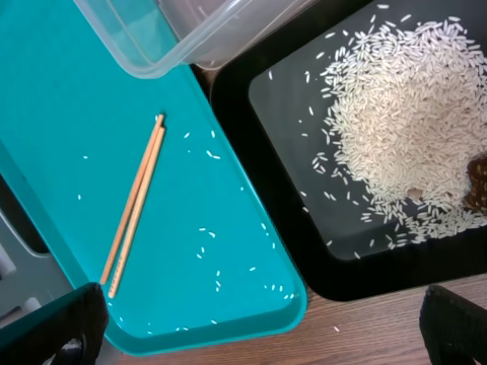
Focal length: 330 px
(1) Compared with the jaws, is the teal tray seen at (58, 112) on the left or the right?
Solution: left
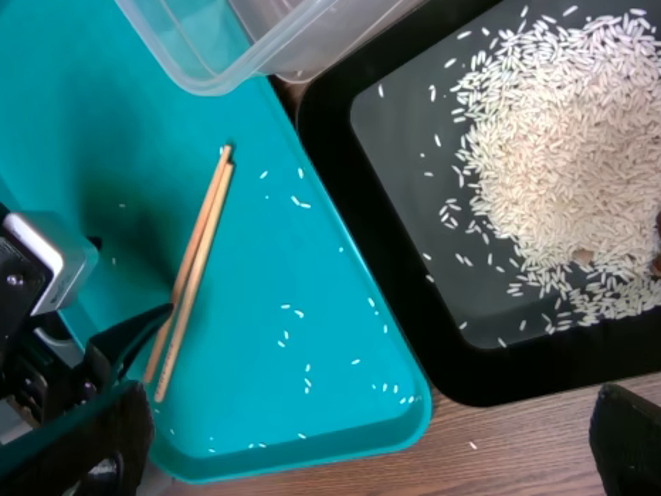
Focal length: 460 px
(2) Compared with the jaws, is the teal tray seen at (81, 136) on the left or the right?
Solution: left
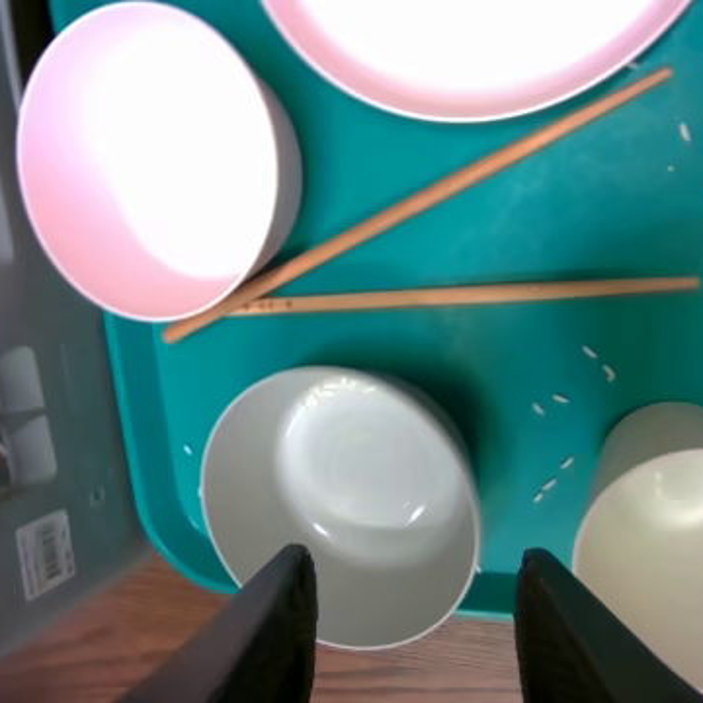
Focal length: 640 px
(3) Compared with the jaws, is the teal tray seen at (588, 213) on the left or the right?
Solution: right
